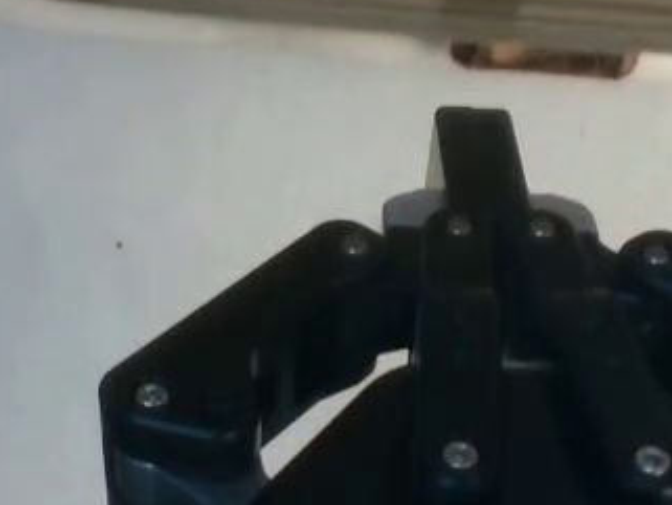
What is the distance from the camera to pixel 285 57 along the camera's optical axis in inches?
17.66

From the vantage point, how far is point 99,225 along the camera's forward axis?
0.469 meters

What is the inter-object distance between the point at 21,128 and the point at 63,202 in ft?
0.100

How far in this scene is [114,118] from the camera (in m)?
0.452

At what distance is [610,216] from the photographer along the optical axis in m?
0.487

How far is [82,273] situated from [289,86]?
0.345ft

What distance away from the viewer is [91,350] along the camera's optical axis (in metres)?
0.492

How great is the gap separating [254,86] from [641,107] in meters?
0.139

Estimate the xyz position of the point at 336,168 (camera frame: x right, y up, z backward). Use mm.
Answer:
(0, 30, -468)

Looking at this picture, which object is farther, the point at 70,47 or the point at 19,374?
the point at 19,374

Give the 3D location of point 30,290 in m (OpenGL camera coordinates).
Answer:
(-0.115, -0.014, -0.477)

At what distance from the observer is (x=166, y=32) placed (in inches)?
17.34

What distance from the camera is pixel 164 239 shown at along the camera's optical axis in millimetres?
474

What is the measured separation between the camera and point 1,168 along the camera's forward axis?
45.6cm

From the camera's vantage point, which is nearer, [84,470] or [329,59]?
[329,59]

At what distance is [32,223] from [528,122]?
18.4cm

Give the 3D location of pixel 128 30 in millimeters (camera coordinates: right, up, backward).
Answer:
(-71, 75, -439)

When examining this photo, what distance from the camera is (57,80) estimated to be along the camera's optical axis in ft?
1.457

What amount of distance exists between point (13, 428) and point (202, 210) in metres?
0.122

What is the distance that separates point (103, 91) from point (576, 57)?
6.53 inches

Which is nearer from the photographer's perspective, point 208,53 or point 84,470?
point 208,53
